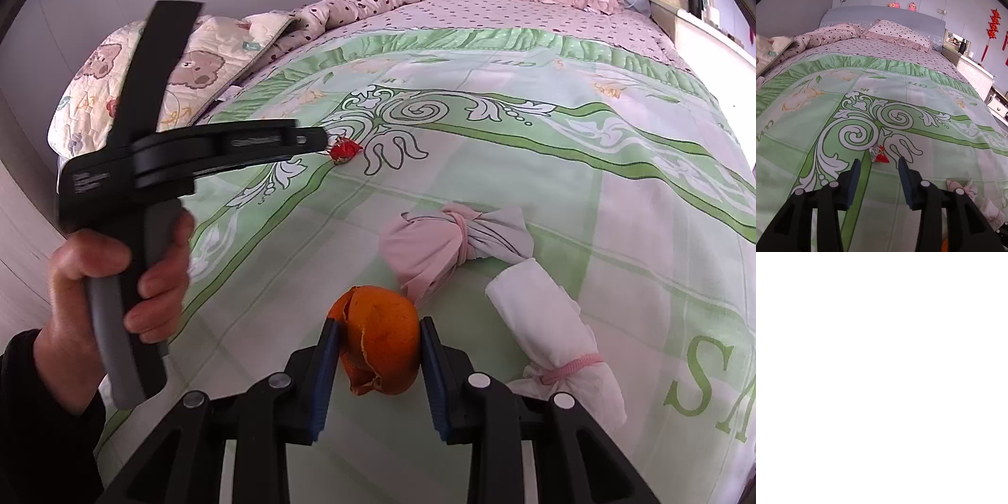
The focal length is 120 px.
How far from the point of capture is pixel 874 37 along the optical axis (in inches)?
42.28

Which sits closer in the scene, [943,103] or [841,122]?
[841,122]

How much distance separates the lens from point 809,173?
13.8 cm

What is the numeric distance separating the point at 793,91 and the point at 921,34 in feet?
4.948

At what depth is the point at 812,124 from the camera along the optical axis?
0.647ft

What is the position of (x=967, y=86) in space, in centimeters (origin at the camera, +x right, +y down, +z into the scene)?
(42.0, -20.0, 45.4)

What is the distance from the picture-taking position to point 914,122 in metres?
0.240

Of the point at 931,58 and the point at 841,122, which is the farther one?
the point at 931,58

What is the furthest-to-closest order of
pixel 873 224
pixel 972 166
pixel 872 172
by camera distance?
pixel 972 166 > pixel 872 172 > pixel 873 224

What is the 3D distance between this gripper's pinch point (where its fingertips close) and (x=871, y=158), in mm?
46

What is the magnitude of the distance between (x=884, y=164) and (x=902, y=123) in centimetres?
9.6

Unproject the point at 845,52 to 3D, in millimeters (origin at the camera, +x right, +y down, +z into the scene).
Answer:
(-201, -416, 557)

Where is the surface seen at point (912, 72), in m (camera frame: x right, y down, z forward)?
(0.125, -0.221, 0.444)

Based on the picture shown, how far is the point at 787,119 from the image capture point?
0.193 metres

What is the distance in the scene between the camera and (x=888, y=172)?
0.161 meters

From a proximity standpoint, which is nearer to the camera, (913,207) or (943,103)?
(913,207)

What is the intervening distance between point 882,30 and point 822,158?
1.468m

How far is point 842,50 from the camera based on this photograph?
0.590m

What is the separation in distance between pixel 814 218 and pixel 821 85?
12.45 inches

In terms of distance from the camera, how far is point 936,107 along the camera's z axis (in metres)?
0.288

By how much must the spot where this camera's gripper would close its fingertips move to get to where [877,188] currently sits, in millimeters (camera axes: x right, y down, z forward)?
(-3, 41, 13)

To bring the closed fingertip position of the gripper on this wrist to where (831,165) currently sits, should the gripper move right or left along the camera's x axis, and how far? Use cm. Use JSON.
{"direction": "left", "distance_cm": 6.9}

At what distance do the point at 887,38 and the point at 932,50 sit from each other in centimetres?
57.1

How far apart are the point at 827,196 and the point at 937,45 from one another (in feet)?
6.080

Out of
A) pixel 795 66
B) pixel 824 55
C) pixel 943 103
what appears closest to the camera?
pixel 943 103

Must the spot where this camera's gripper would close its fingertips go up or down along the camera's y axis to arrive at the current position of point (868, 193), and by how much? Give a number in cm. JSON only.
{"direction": "down", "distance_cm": 4.6}

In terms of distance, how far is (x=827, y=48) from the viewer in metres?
0.612
